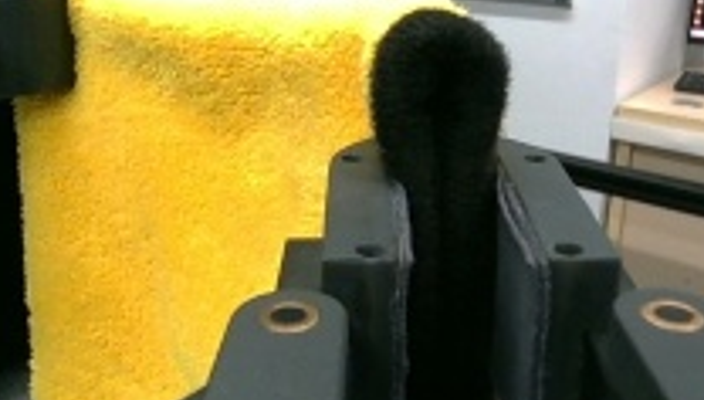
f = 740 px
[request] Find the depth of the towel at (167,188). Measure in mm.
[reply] 173 mm
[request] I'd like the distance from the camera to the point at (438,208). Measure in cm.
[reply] 9.0 cm
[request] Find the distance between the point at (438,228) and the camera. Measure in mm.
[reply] 90 mm
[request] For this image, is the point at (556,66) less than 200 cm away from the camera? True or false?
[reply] true
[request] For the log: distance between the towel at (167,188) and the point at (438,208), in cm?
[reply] 9.9 cm
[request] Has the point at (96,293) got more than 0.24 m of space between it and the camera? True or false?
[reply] false
